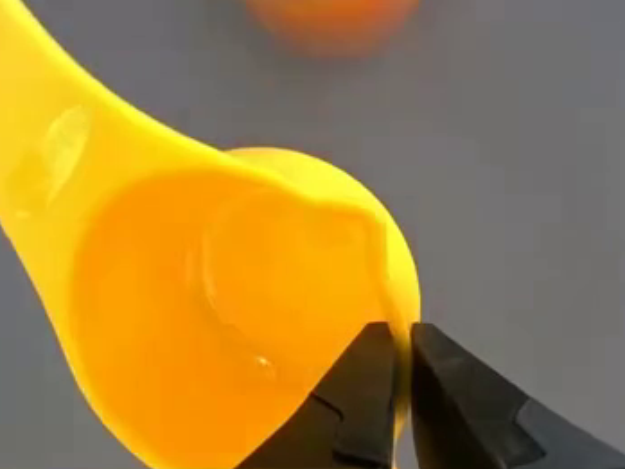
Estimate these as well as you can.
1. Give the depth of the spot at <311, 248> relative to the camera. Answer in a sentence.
The camera is 121 mm from the spot at <311, 248>.
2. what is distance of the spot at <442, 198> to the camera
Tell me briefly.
231 mm.
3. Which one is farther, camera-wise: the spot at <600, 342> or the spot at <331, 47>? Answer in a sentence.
My answer is the spot at <331, 47>.
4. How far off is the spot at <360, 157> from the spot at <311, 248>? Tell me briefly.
Somewhere around 125 mm.
